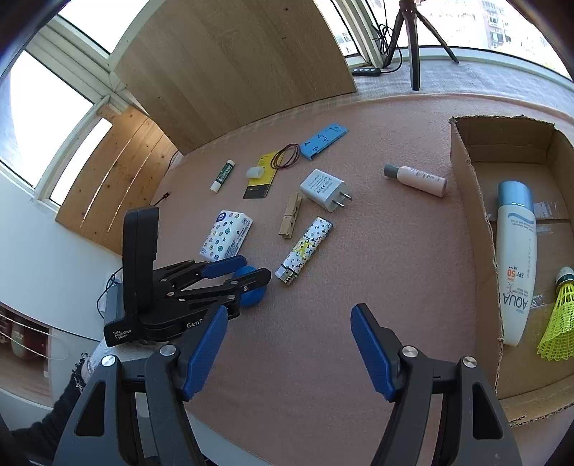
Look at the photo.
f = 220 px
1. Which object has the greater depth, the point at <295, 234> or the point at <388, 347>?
The point at <295, 234>
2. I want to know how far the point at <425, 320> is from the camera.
6.2 inches
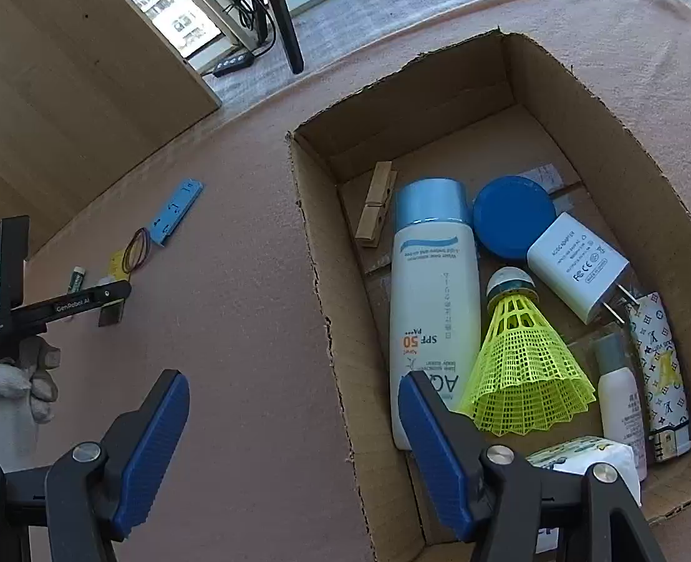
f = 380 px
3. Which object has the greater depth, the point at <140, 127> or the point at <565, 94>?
The point at <140, 127>
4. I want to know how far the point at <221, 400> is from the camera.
10.1 inches
